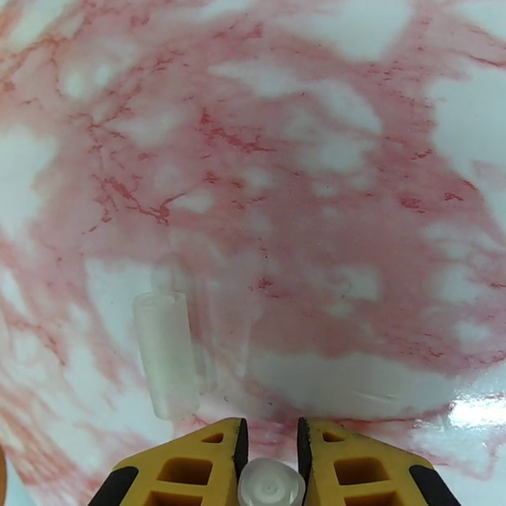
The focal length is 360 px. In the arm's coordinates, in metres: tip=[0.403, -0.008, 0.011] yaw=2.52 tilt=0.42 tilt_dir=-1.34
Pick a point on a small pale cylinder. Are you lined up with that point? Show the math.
Small pale cylinder: pixel (161, 313)
Spot straight below the gripper: (286, 421)
Error right in the picture ≈ -0.036 m
Error up in the picture ≈ 0.031 m
Picture right, in the arm's axes = (cos(yaw), sin(yaw)) = (cos(2.52), sin(2.52)) = (-0.813, 0.582)
Picture up, in the arm's axes = (-sin(yaw), cos(yaw)) = (-0.582, -0.813)
Move = error right × picture right + error up × picture up = -0.036 × (-0.813, 0.582) + 0.031 × (-0.582, -0.813) = (0.011, -0.046) m
Target = tip + move = (0.403, -0.008) + (0.011, -0.046) = (0.414, -0.054) m
Length of the move = √(0.011² + (-0.046)²) = 0.047 m
Lined up (within 0.02 m)? 0.047 ≥ 0.02, so no
